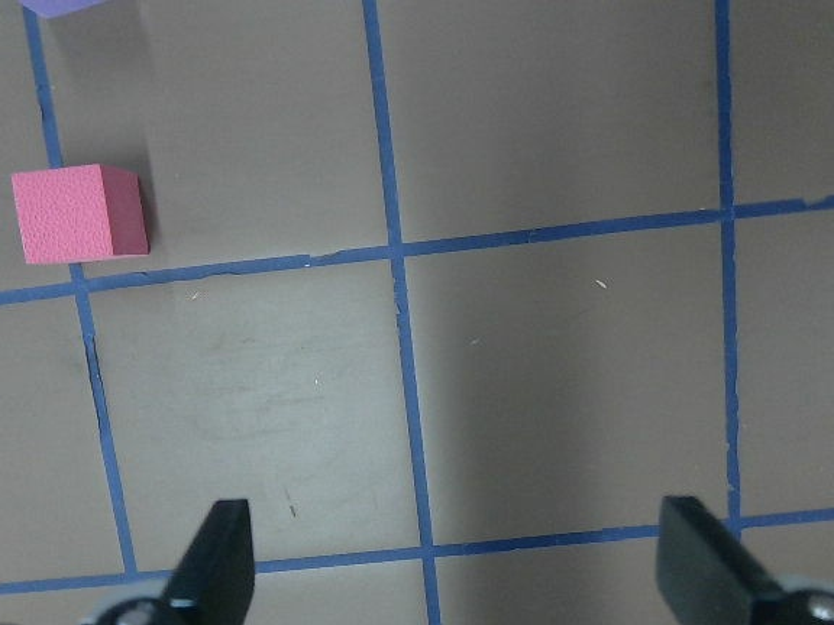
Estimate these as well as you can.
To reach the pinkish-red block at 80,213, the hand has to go left.
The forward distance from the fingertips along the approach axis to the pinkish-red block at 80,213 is 29.9 cm.
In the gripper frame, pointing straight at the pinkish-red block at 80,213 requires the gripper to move up.
